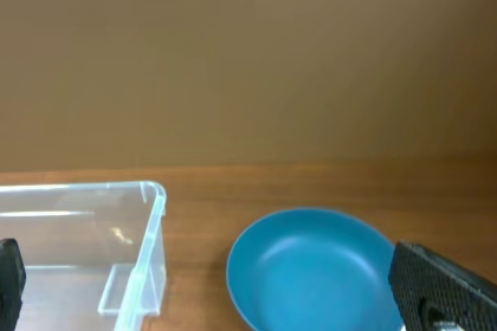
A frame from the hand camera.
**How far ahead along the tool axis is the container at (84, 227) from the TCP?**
Approx. 12.5 inches

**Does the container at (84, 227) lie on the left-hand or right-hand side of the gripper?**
Left

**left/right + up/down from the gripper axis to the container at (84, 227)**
Left by 6.8 inches, down by 10.3 inches

